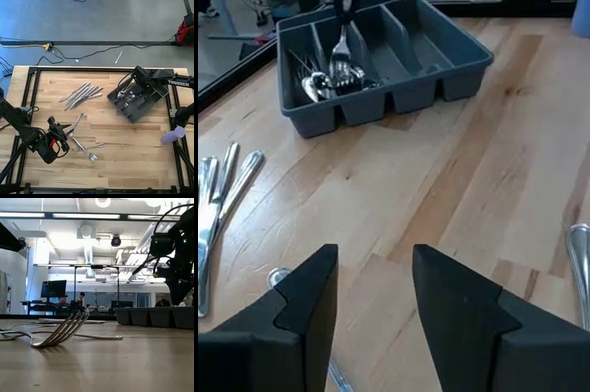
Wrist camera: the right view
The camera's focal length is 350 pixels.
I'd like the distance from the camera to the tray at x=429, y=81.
About 390 millimetres.
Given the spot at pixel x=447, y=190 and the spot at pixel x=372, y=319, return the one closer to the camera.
The spot at pixel x=372, y=319.
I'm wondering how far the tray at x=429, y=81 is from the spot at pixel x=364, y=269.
About 224 millimetres.
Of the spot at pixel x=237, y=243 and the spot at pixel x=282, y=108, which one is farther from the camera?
The spot at pixel x=282, y=108.
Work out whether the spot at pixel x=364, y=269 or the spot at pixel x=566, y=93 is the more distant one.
The spot at pixel x=566, y=93.
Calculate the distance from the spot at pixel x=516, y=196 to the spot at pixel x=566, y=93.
About 171 millimetres.
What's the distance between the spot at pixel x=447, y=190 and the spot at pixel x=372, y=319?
About 136 millimetres.
